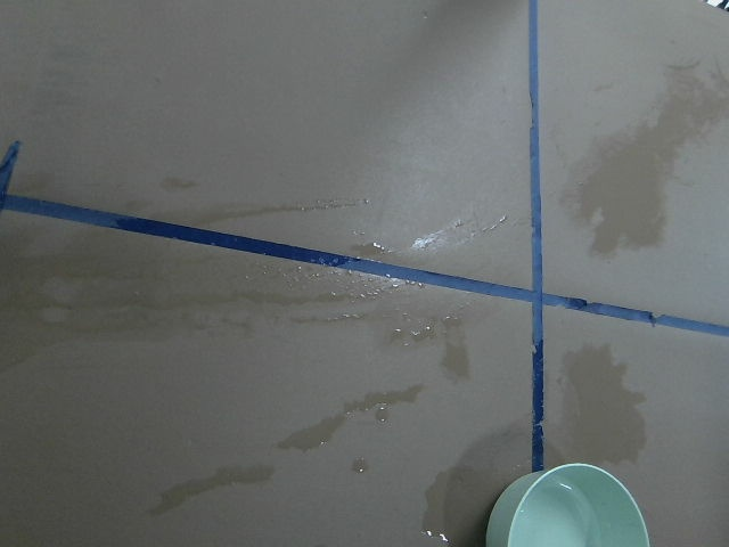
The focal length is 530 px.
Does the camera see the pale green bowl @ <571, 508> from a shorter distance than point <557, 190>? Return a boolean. true
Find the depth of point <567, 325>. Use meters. 0.449 meters
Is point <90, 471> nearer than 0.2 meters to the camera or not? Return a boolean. false
